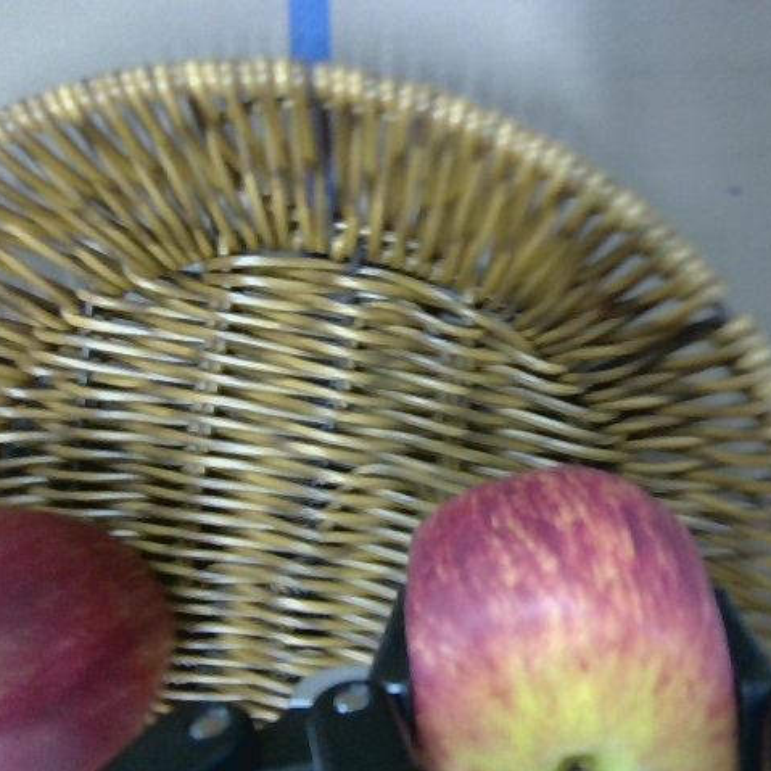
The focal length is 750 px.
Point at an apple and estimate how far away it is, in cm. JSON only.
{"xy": [570, 652], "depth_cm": 11.1}
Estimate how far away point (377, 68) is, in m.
0.186
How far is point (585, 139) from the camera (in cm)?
18.9
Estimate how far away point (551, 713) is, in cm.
10.9
